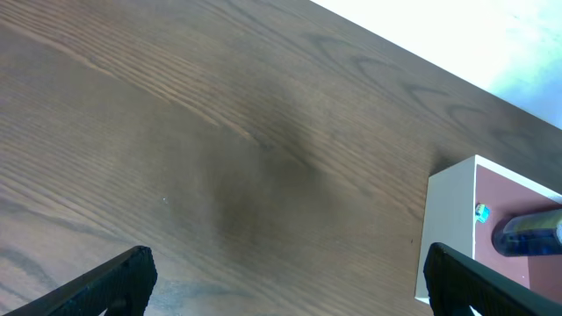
the bottle forward separation from the fingertips along the approach axis ... 21.6 cm
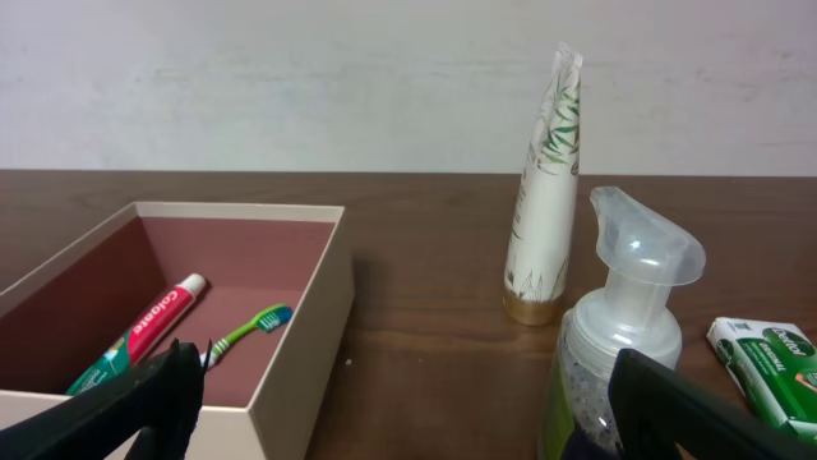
the bottle seen at x=619, y=318 forward separation from the fingertips along the approach axis ... 6.0 cm
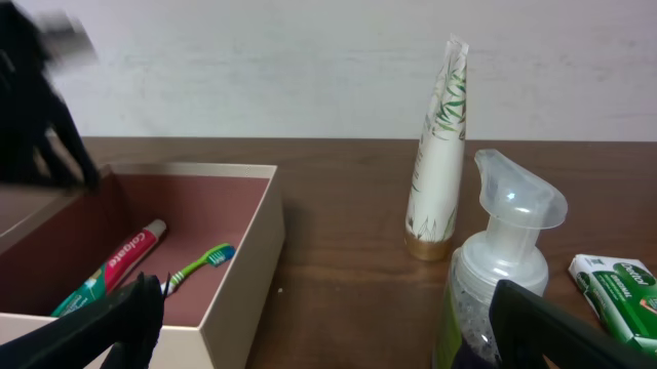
the toothpaste tube seen at x=119, y=264 forward separation from the fingertips along the approach axis ... 18.5 cm
